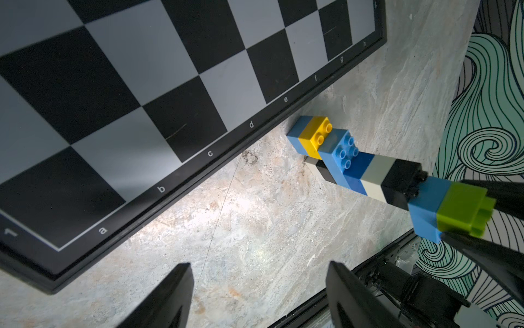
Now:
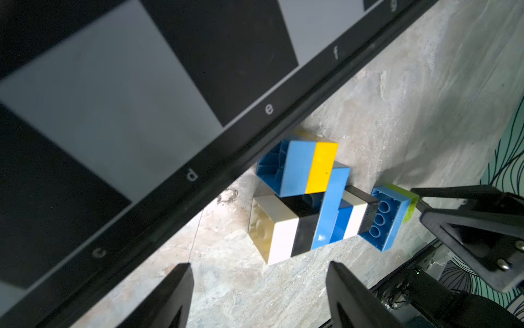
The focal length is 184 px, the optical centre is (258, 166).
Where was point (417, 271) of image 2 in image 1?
[385, 262]
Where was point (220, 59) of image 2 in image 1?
[269, 74]
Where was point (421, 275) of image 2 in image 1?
[388, 265]
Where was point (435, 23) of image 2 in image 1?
[373, 71]
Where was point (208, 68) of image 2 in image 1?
[264, 77]
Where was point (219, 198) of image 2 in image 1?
[246, 159]
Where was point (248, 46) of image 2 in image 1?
[279, 70]
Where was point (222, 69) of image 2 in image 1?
[269, 78]
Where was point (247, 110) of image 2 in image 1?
[276, 98]
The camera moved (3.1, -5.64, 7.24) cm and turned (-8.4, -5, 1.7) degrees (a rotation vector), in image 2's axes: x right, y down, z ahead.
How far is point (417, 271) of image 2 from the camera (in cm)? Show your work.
In image 1: (385, 262)
Lens distortion: small, but non-square pixels can throw off triangulation
Estimated depth ~ 37.2 cm
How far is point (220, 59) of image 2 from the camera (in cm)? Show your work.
In image 1: (269, 74)
Lens distortion: small, but non-square pixels can throw off triangulation
Estimated depth ~ 6.1 cm
